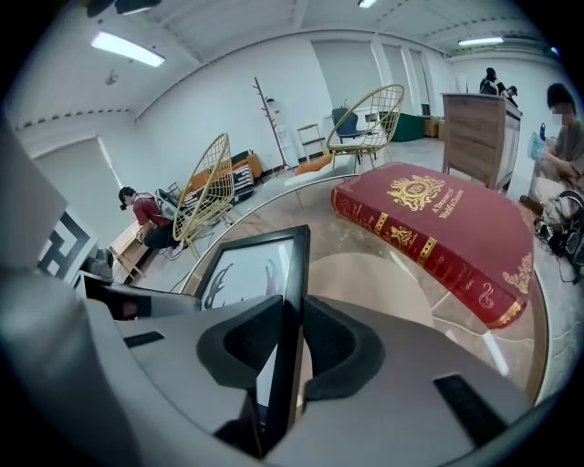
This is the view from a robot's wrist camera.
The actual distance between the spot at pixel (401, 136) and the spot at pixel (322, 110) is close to 1.7 meters.
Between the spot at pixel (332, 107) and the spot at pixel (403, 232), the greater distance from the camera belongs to the spot at pixel (332, 107).
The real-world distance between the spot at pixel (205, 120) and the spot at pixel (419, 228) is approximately 3.6 meters.
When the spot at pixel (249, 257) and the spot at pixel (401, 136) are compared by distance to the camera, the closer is the spot at pixel (249, 257).
